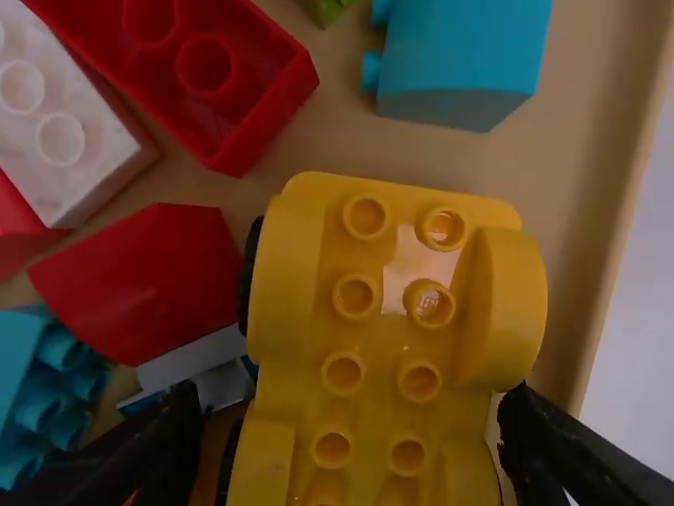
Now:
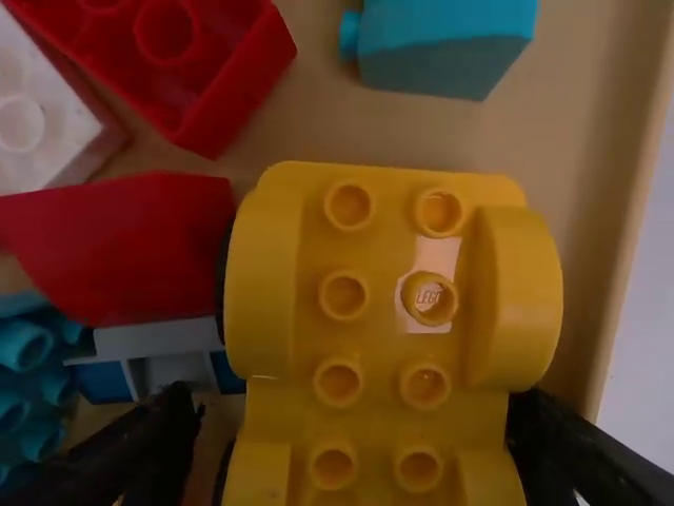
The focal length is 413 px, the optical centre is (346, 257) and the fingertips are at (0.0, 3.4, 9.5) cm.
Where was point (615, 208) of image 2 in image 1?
[600, 236]
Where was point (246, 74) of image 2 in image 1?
[275, 106]
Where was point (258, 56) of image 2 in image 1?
[287, 90]
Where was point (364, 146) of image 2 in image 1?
[378, 167]
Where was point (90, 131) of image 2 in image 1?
[126, 150]
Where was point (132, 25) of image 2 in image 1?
[174, 60]
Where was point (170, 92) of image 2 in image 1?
[201, 116]
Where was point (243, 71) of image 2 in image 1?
[273, 103]
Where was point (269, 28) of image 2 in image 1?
[298, 69]
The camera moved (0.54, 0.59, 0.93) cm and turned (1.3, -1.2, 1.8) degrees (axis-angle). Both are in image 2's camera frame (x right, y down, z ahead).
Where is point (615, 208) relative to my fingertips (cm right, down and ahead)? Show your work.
Match in image 1: (600, 236)
Lens distortion: small
With the camera's turn undone = (600, 236) rotated by (-1.3, 1.2, -1.8) degrees = (611, 237)
Disparity in y = 237 - 208 = 29 px
Pixels from centre = 237 - 257 = -20 px
Depth = (focal length * move down - pixels from centre * move ahead) / disparity = (413 * 0.59 - (-20) * 0.93) / 29 = (243.67 - (-18.6)) / 29 = 262.27 / 29 = 9.0 cm
Right of the camera = (x - centre x) * depth / focal length = (615 - 346) * 9.0 / 413 = 5.9 cm
Down from the camera = (y - centre y) * depth / focal length = (208 - 257) * 9.0 / 413 = -1.1 cm
Offset = (right, down, depth) - fingertips = (5.9, -1.1, 9.0) - (0.0, 3.4, 9.5) = (5.9, -4.5, -0.5) cm
Between the fingers? no
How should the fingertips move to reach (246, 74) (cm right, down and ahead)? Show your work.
Match in image 1: (275, 106)
Lens distortion: small
With the camera's turn undone = (275, 106) rotated by (-1.3, 1.2, -1.8) degrees = (280, 119)
Disparity in y = 119 - 74 = 45 px
Pixels from centre = 119 - 257 = -138 px
Depth = (focal length * move down - pixels from centre * move ahead) / disparity = (413 * 0.59 - (-138) * 0.93) / 45 = (243.67 - (-128.34)) / 45 = 372.01 / 45 = 8.3 cm
Right of the camera = (x - centre x) * depth / focal length = (246 - 346) * 8.3 / 413 = -2.0 cm
Down from the camera = (y - centre y) * depth / focal length = (74 - 257) * 8.3 / 413 = -3.7 cm
Offset = (right, down, depth) - fingertips = (-2.0, -3.7, 8.3) - (0.0, 3.4, 9.5) = (-2.0, -7.1, -1.2) cm
Between the fingers? no
